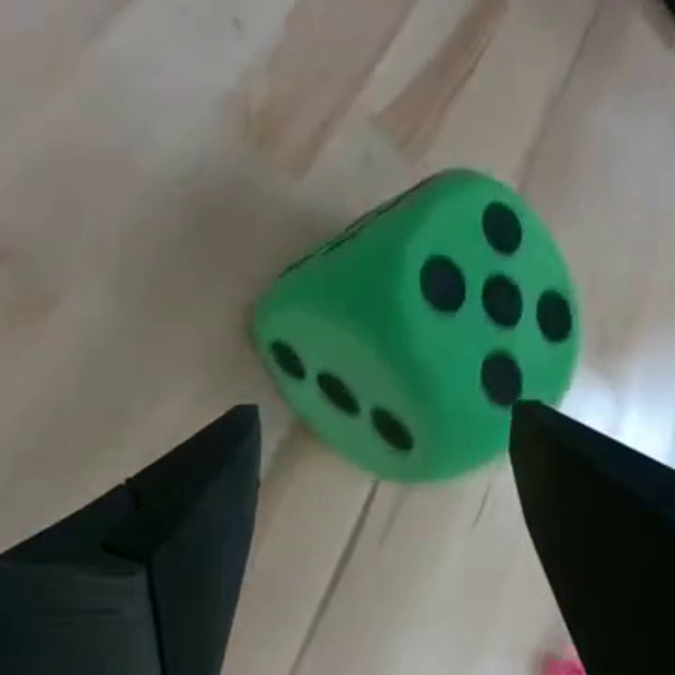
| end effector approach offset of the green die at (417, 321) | 6 cm |
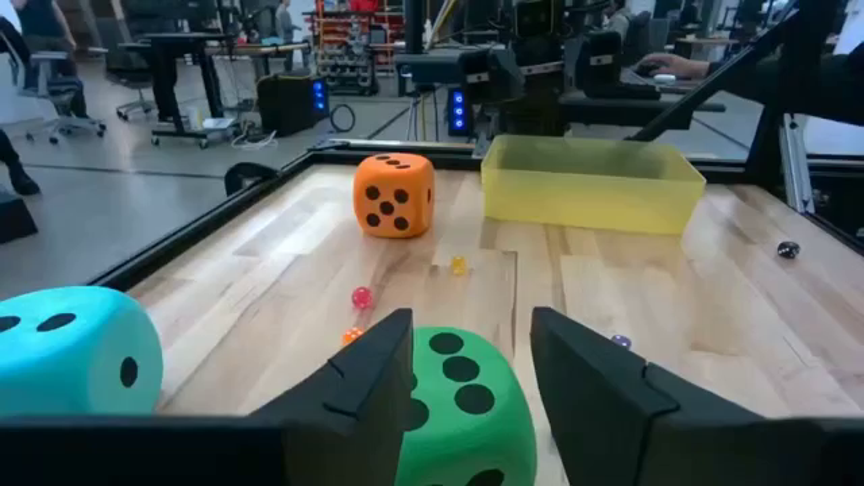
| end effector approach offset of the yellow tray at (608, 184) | 40 cm |
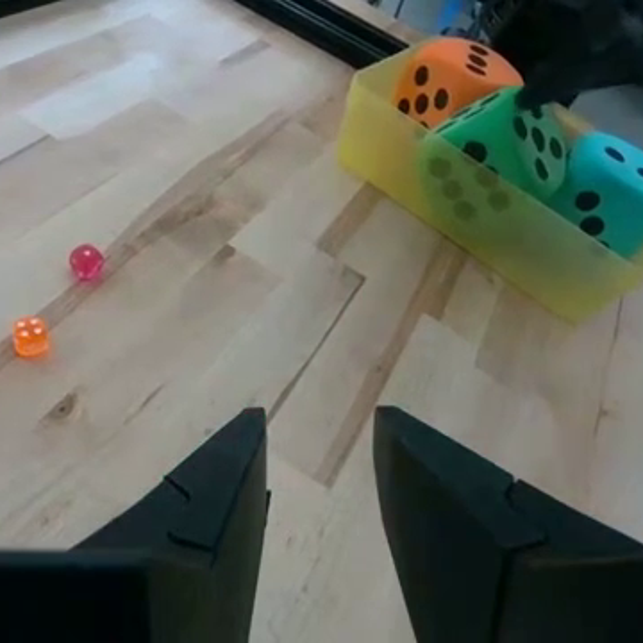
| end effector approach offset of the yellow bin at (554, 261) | 30 cm |
